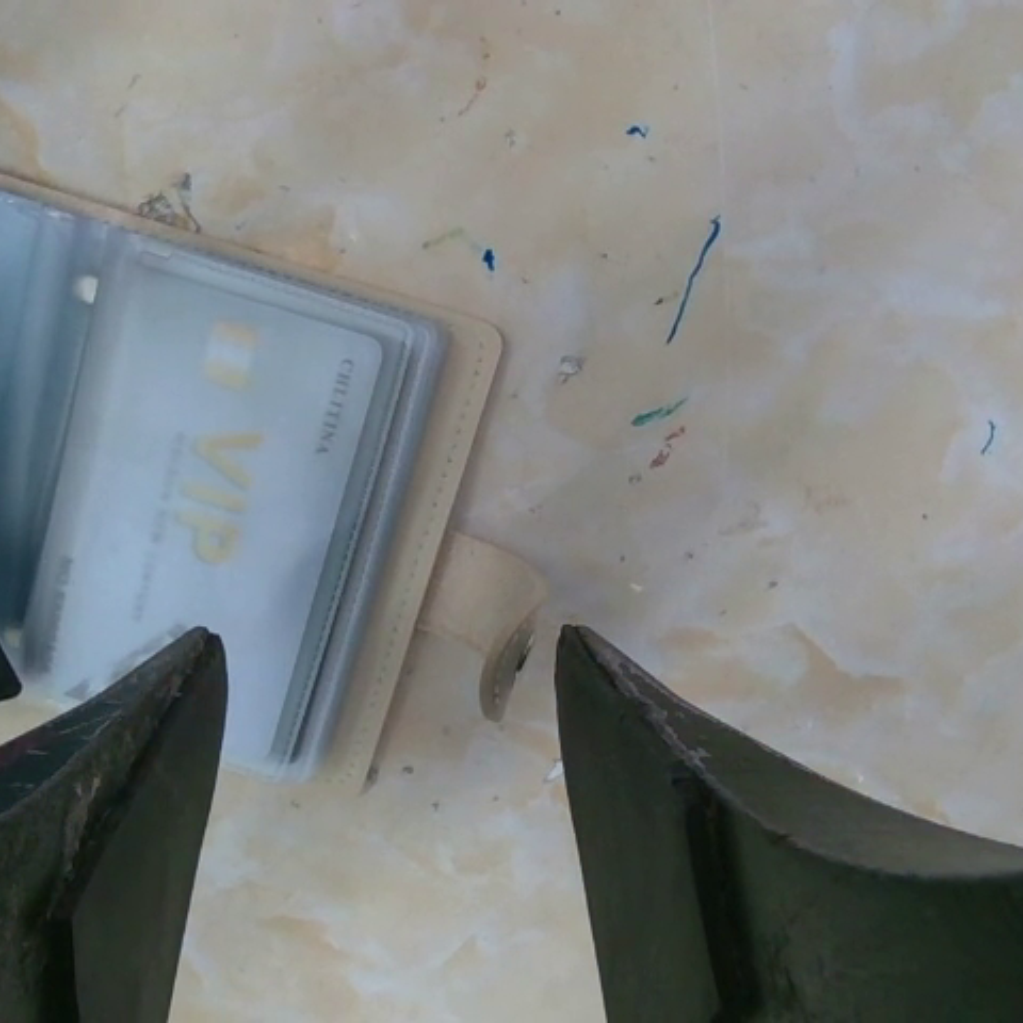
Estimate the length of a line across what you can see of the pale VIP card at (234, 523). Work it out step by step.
Physical size ≈ 5.7 cm
Edges: (60, 471), (342, 555)
Apparent size = √((342 - 60)² + (555 - 471)²) = 294 px
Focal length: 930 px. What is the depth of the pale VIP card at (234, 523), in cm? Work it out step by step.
Distance = focal length × physical size / apparent size = 930 × 5.7 / 294 = 18.0 cm
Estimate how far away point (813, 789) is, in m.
0.084
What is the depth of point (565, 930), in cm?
20.5
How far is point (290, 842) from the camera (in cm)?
20.3
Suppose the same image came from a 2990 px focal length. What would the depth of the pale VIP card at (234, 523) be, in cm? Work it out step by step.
Distance = focal length × physical size / apparent size = 2990 × 5.7 / 294 = 58.0 cm
